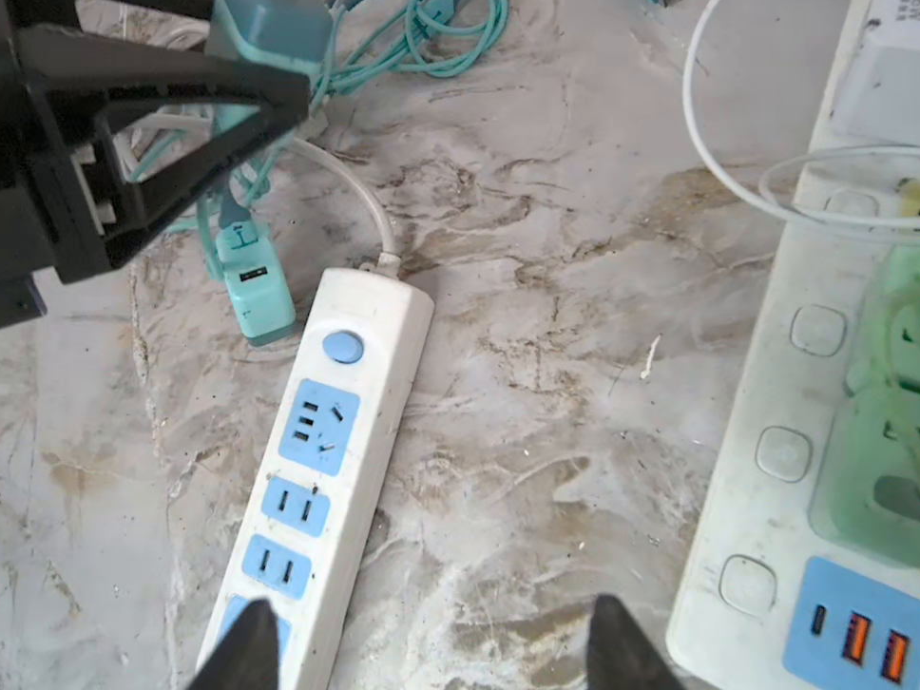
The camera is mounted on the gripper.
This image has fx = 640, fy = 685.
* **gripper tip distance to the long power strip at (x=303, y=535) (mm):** 194
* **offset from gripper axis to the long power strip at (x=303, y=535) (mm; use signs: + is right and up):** [-56, -129]
